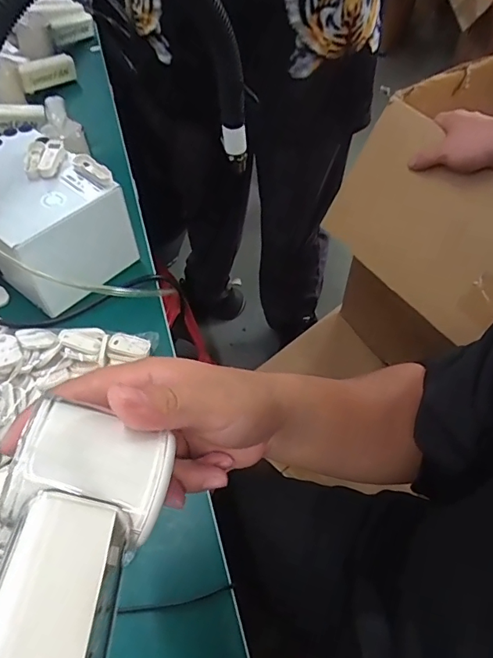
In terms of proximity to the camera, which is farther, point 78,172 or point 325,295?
point 325,295

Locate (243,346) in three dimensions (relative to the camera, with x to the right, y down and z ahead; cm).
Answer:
(-0.4, 5.7, 140.4)

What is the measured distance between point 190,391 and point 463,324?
17.53 inches

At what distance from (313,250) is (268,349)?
38.7 cm

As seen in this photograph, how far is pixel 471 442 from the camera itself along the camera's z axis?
270 millimetres

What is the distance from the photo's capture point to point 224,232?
1.24 m

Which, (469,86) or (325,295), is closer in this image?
(469,86)

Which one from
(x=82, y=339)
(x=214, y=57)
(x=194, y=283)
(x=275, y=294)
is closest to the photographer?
(x=82, y=339)

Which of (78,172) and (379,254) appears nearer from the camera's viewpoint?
(78,172)

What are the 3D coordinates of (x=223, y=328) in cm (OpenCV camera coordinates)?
(-6.4, 0.5, 139.9)

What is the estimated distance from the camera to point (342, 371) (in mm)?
979

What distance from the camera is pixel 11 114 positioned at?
709 mm

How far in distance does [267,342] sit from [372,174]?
82.2 cm

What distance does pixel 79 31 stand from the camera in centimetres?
89.0

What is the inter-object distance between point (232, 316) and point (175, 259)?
0.25 meters

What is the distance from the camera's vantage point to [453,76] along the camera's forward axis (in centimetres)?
63.2

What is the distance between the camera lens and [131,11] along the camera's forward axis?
0.75 m

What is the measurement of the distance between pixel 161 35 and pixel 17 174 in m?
0.35

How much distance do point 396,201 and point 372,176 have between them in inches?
1.75

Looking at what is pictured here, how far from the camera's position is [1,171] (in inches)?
20.24

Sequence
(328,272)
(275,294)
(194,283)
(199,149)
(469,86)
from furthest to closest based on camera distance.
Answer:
(328,272) > (194,283) > (275,294) > (199,149) > (469,86)

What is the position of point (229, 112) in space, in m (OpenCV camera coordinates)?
(-0.017, -0.243, 0.570)

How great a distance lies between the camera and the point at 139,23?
745mm
